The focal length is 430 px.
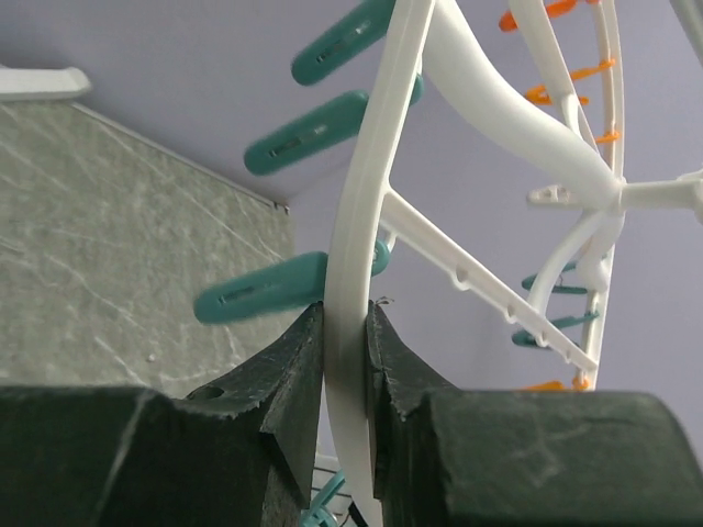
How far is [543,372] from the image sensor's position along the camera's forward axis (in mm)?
541

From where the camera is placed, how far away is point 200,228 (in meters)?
0.656

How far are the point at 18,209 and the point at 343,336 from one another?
0.492m

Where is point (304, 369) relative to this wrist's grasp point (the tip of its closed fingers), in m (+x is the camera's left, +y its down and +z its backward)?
(0.008, 0.008, 0.045)

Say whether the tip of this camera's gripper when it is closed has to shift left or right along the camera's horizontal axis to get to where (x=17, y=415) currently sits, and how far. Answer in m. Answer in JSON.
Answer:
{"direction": "left", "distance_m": 0.021}

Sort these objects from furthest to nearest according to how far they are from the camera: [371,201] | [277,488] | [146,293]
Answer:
[146,293], [371,201], [277,488]

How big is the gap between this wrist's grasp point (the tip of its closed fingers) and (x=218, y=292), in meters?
0.047

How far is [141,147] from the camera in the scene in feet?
2.073

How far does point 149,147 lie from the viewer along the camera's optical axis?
0.646 metres

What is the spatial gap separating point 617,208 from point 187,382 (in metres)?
0.490

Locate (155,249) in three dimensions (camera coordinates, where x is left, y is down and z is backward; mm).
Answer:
(273, -15, -575)

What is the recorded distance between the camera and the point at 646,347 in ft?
1.540

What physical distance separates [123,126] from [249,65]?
0.674 feet

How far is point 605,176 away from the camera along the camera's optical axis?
0.235m

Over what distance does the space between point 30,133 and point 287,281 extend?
1.757 ft

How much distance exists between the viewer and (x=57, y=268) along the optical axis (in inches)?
18.27

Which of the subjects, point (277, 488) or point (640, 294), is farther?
point (640, 294)

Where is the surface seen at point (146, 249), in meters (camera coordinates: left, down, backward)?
(0.279, -0.015, -0.564)

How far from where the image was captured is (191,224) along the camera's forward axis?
64.6 cm

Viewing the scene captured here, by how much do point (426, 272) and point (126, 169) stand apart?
1.496 feet

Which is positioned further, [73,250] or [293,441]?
[73,250]

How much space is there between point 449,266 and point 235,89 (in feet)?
1.931

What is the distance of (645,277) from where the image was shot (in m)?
0.492

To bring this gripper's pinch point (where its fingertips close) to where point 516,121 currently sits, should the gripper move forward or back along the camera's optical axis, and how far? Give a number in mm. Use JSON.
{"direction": "forward", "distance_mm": 42}

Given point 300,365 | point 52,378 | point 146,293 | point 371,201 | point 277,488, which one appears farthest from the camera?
point 146,293

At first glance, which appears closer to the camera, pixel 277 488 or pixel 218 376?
pixel 277 488

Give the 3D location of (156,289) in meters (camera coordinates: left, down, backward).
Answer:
(0.260, 0.036, -0.551)
